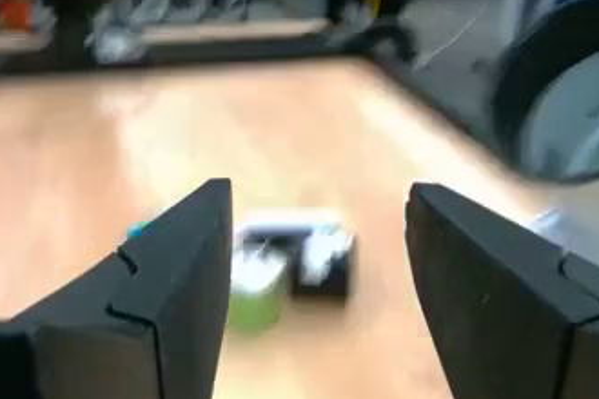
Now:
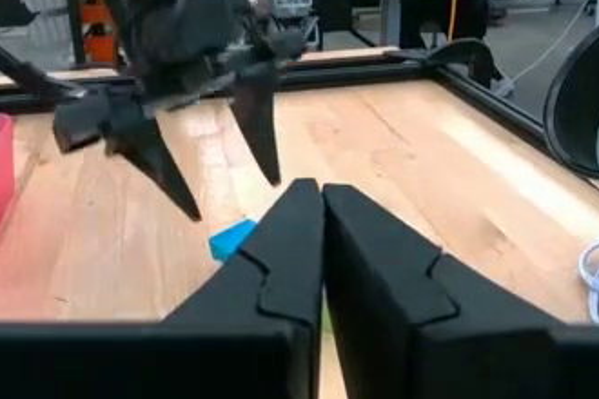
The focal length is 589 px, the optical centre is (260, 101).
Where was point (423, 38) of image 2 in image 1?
[347, 12]
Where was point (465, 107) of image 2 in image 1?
[390, 90]
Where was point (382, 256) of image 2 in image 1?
on the gripper
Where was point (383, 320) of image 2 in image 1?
on the gripper
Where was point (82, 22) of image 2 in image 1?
out of view
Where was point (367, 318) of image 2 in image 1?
on the gripper
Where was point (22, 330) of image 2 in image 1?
on the gripper
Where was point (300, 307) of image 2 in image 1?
on the gripper
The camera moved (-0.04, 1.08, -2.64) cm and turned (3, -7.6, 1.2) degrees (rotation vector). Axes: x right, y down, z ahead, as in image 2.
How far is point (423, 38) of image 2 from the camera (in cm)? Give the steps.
Match in image 1: (347, 12)
Lens distortion: small
Corrected for the turn = (347, 12) rotated by (-3, 7.6, -1.2) degrees = (426, 39)
Parallax in x = 426 - 423 = 3 px, too small to triangulate
Depth ≈ 257.2 cm
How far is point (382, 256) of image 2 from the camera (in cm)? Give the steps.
Match in image 1: it moves with the camera, so can't triangulate
Depth ≈ 7.3 cm
